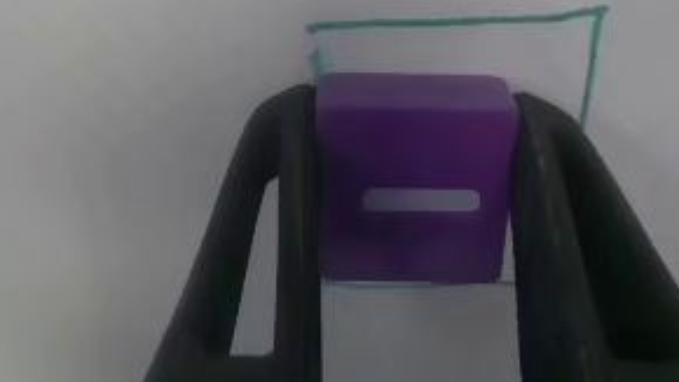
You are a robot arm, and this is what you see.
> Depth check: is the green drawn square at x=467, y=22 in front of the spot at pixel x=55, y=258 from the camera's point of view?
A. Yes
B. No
A.
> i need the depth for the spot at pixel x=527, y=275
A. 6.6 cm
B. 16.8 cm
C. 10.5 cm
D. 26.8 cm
C.
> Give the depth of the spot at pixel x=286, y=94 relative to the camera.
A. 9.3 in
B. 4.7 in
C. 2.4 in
B.
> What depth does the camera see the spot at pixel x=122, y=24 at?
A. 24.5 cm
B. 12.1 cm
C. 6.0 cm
B.
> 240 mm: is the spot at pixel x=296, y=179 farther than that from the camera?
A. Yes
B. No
B.
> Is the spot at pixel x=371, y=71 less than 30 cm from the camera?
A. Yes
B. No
A.
